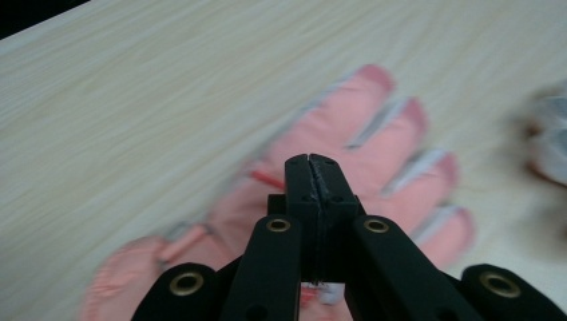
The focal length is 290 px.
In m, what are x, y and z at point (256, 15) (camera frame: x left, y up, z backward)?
(0.024, 0.132, -0.262)

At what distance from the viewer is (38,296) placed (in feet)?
0.512

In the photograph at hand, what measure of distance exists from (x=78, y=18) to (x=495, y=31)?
1.229 ft

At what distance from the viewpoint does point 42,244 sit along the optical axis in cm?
17.0

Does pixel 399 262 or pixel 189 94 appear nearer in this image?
pixel 399 262

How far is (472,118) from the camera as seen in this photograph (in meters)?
0.200

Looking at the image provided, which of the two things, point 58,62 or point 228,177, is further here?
point 58,62

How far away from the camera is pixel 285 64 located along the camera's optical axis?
0.231m

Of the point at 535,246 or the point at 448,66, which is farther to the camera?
the point at 448,66

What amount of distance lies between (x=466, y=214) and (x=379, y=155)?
5.9cm

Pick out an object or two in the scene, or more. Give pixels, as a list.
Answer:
- glove (380, 127)

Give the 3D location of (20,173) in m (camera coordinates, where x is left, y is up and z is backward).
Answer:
(0.176, -0.009, -0.193)

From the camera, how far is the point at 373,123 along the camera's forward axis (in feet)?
0.637

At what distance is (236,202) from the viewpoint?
0.173m

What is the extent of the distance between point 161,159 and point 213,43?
0.376ft

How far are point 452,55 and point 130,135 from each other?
25.4cm

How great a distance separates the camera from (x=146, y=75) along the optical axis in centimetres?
23.2

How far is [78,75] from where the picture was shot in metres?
0.235
